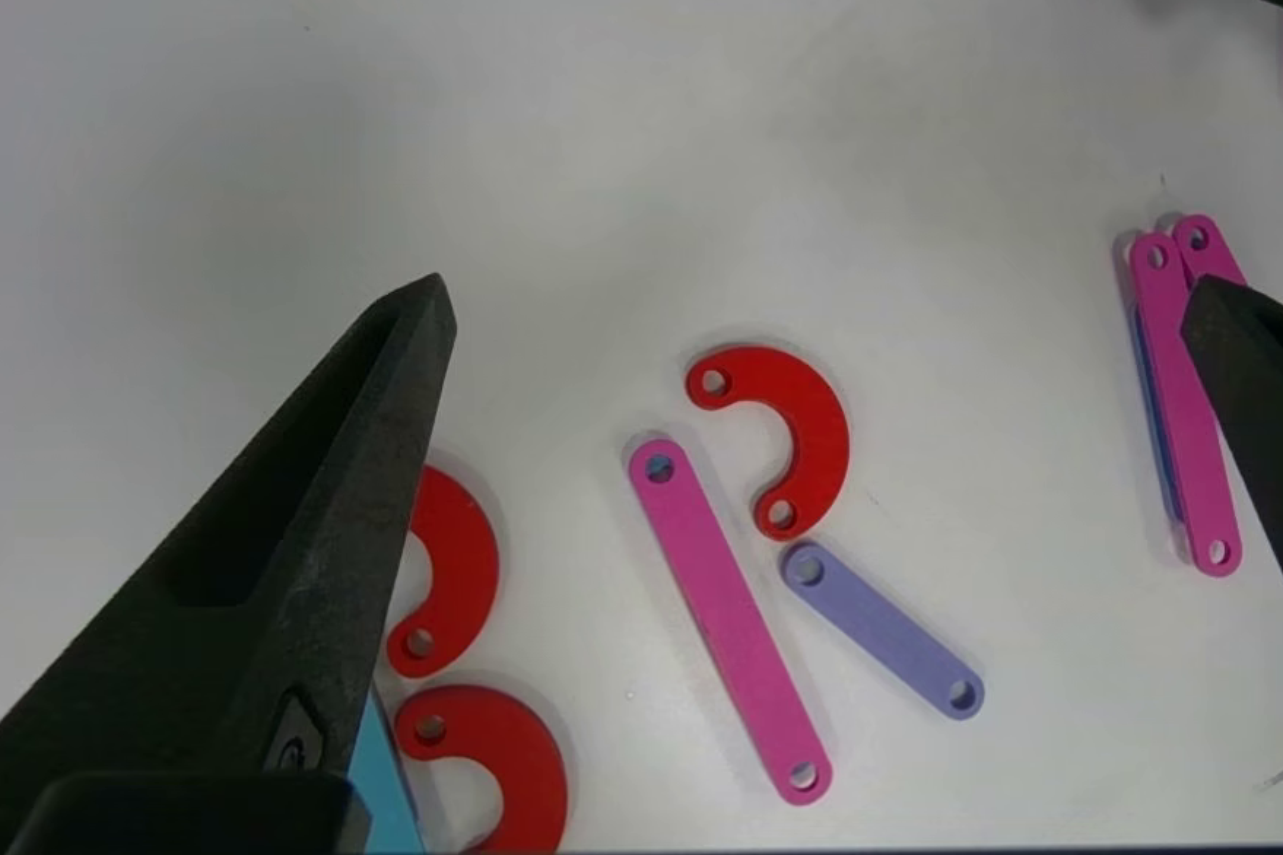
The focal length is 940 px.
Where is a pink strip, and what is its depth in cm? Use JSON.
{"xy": [686, 530], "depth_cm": 31.0}
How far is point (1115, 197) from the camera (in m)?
0.364
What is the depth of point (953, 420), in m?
0.343
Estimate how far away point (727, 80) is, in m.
0.338
